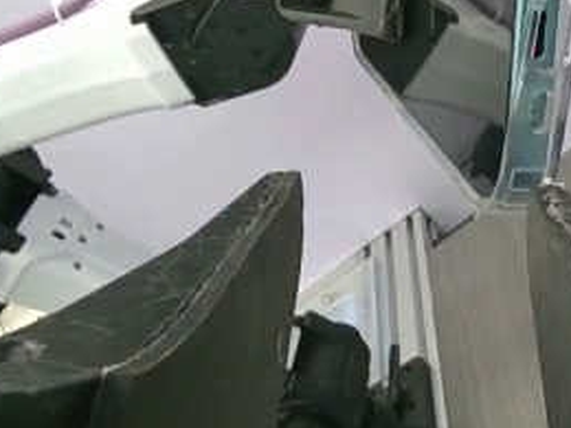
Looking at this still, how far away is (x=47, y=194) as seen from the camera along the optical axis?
0.559 metres

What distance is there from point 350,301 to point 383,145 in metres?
0.162

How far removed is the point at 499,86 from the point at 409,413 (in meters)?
0.576

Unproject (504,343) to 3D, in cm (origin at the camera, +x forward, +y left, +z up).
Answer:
(67.6, -17.2, -10.2)

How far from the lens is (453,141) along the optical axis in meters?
0.181

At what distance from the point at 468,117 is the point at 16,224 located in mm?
417

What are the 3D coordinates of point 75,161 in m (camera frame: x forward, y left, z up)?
(0.906, 0.207, 0.056)

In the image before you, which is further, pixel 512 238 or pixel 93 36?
pixel 512 238

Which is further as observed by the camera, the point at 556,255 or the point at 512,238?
the point at 512,238

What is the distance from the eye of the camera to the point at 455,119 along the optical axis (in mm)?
179

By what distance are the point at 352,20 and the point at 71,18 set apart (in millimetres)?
237

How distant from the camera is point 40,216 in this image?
54.9cm

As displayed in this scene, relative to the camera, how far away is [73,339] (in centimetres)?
8.4

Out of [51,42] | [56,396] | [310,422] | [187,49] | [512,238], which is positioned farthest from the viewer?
[512,238]

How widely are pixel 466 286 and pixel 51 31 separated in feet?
1.480

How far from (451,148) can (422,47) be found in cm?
3.5

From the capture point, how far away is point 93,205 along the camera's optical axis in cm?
93.4

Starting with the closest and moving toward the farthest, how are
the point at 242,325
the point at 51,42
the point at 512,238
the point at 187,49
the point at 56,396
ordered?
1. the point at 56,396
2. the point at 242,325
3. the point at 187,49
4. the point at 51,42
5. the point at 512,238

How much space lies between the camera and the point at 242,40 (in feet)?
1.288

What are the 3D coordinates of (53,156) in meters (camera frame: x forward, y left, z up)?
(0.907, 0.228, 0.060)

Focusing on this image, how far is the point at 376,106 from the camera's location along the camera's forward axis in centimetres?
84.5

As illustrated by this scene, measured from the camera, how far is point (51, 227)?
550 millimetres

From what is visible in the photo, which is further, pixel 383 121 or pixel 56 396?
pixel 383 121
